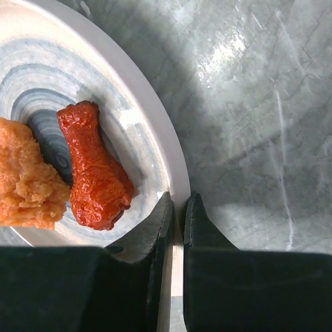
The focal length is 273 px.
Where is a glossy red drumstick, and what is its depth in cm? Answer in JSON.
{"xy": [97, 173], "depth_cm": 13.5}
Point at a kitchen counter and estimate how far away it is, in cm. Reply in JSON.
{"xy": [297, 138], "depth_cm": 11.4}
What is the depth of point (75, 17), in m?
0.110
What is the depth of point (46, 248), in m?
0.034
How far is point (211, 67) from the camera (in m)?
0.117
